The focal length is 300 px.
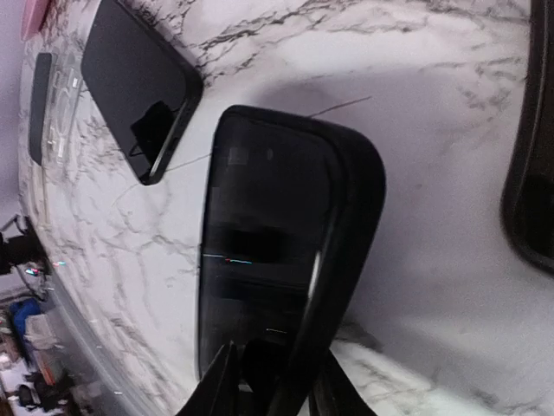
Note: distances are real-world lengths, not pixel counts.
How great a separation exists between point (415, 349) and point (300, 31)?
0.118 meters

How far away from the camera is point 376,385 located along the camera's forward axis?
9.7cm

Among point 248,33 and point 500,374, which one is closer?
point 500,374

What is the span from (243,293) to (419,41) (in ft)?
0.309

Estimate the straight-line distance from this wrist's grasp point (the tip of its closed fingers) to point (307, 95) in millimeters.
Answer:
90

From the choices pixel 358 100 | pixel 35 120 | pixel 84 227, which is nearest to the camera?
pixel 358 100

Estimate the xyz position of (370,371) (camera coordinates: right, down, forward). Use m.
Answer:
(0.039, 0.063, 0.098)

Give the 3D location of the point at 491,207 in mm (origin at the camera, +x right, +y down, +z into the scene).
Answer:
(62, 0, 68)

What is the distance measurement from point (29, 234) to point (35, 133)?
0.313 metres

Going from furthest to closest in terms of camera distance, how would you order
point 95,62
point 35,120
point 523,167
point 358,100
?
point 35,120
point 95,62
point 358,100
point 523,167

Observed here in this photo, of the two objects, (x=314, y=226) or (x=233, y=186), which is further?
(x=233, y=186)

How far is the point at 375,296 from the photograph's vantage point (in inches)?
3.69

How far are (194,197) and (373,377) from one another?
0.112 m

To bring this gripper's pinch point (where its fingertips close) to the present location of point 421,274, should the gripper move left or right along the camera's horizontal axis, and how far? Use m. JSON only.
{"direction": "right", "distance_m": 0.046}

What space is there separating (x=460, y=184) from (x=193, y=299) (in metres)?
0.139

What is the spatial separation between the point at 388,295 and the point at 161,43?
14.9cm

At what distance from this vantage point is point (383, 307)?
92 mm

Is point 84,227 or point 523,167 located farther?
point 84,227

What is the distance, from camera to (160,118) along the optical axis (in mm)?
134

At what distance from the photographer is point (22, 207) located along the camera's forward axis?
0.583 meters

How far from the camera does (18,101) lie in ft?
1.694

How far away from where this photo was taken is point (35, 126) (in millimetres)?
300

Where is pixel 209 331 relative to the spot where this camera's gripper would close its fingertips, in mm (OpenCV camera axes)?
(-27, 1, 24)

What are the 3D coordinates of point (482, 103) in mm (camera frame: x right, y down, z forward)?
(59, -28, 65)

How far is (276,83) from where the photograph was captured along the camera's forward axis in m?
0.103

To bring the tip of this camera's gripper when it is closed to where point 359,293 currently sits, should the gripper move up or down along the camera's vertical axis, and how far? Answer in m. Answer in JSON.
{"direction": "up", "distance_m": 0.022}

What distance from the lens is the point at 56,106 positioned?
0.905 feet
